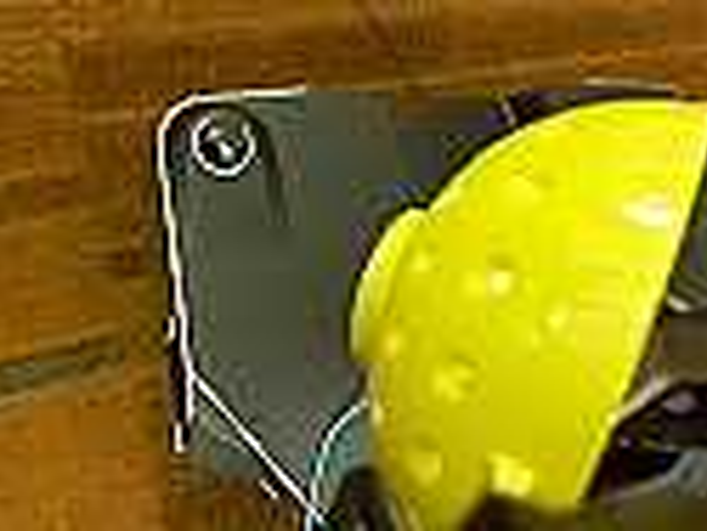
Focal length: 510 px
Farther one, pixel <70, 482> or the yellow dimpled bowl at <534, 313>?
Probably pixel <70, 482>.
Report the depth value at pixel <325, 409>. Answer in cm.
43.4 centimetres from the camera.
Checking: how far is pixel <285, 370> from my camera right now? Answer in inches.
About 17.0 inches from the camera.
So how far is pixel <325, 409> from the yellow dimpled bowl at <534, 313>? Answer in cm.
It's about 37.7 centimetres.
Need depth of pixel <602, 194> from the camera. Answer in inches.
Estimated at 3.1 inches.
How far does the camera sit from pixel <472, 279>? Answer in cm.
About 8.5 centimetres from the camera.
